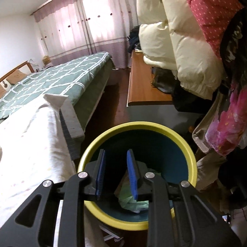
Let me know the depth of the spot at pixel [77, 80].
91.2 centimeters

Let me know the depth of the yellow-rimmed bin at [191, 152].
20.1 centimeters

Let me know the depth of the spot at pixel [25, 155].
18.7 centimeters

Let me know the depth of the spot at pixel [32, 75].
184.7 centimeters

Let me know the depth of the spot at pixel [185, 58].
16.8 centimeters

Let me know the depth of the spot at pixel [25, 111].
29.7 centimeters

